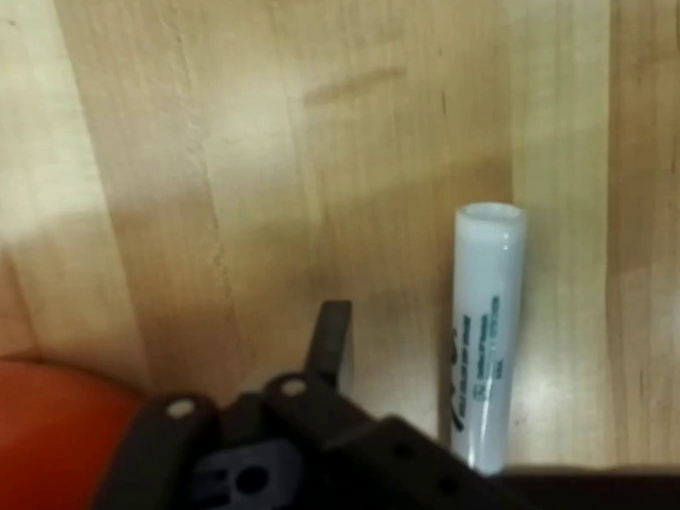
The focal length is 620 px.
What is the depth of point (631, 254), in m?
0.178
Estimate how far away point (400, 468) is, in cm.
8.6
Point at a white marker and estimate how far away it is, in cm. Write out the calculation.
Pixel: (488, 236)
Endpoints: (453, 336), (515, 339)
Size in pixels = sqrt((515 - 453)^2 + (339 - 336)^2) = 62 px
Real size: about 1.6 cm
Depth = focal length * real size / size in pixels = 620 * 1.6 / 62 = 16.0 cm
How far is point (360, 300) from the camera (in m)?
0.174
